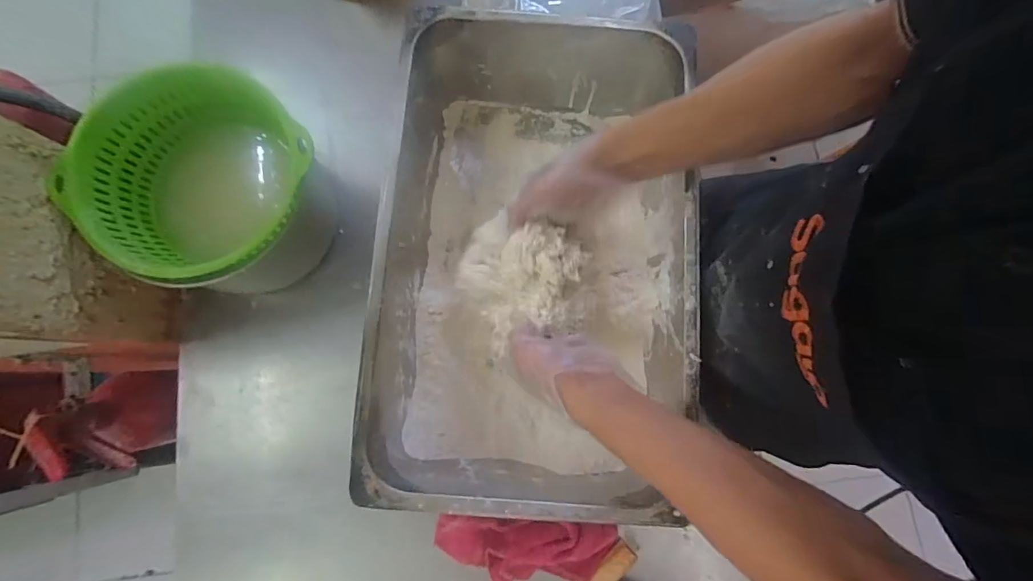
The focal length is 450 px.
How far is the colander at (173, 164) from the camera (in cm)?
49.1
